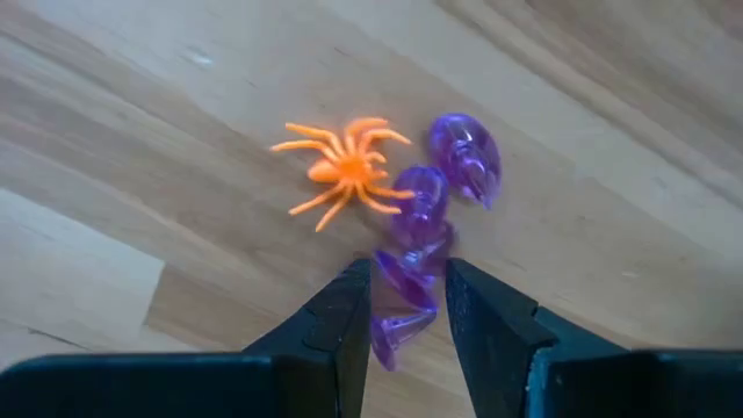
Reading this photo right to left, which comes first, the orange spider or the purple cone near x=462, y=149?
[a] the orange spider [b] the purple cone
[b] the purple cone
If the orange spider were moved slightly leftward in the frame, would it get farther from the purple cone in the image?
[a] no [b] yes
[b] yes
